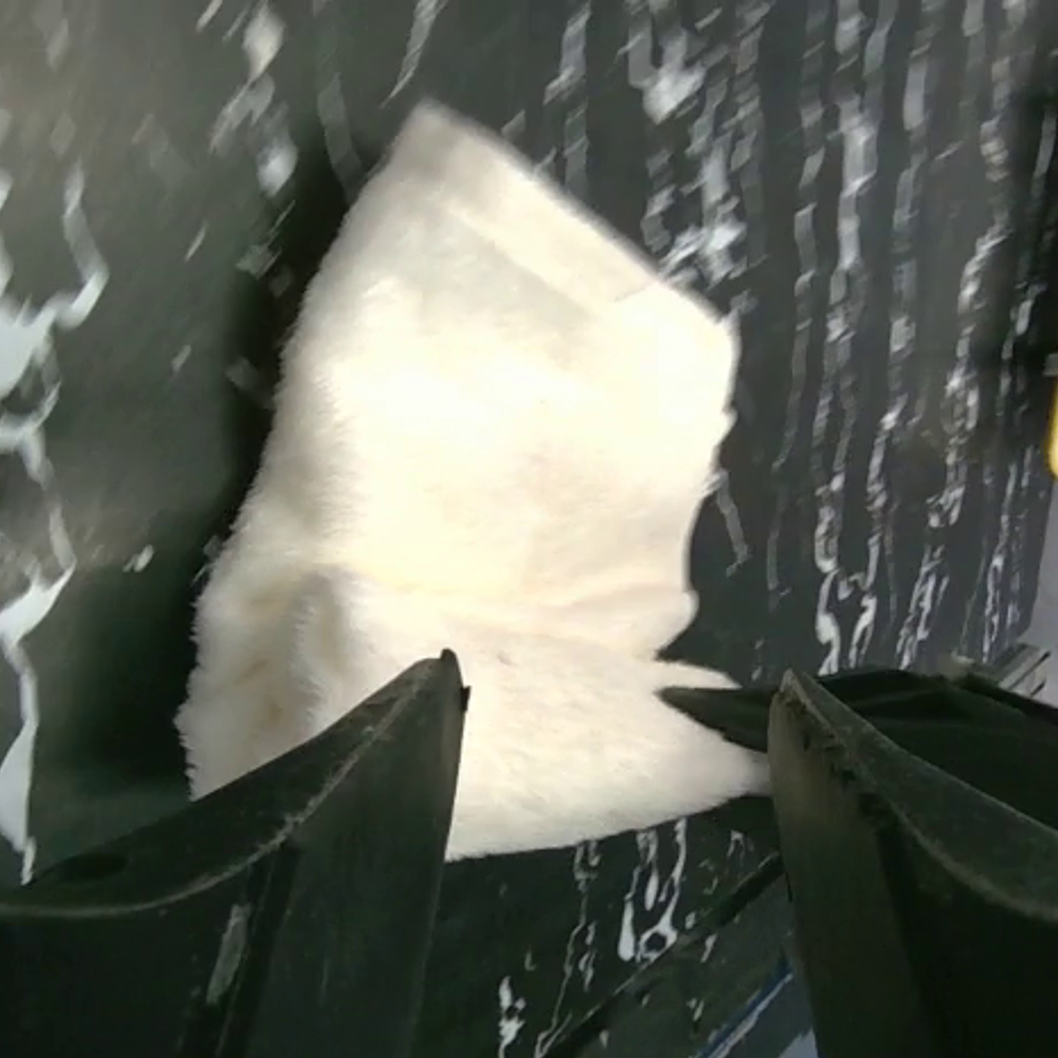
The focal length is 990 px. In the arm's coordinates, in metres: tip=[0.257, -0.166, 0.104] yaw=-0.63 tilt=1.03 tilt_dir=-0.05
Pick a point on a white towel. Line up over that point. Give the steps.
White towel: at (502, 421)
Going straight down, the gripper lands at: (312, 570)
Error right in the image ≈ 0.056 m
Error up in the image ≈ 0.018 m
Image right, in the arm's axes = (cos(yaw), sin(yaw)) = (cos(-0.63), sin(-0.63)) = (0.808, -0.589)
Image up, in the arm's axes = (-sin(yaw), cos(yaw)) = (0.589, 0.808)
Move = error right * image right + error up * image up = 0.056 * (0.808, -0.589) + 0.018 * (0.589, 0.808) = (0.056, -0.018) m
Goal = tip + move = (0.257, -0.166) + (0.056, -0.018) = (0.313, -0.184) m
Distance to move = sqrt(0.056^2 + (-0.018)^2) = 0.059 m
Lined up to begin with (within 0.02 m)? 0.059 >= 0.02, so no
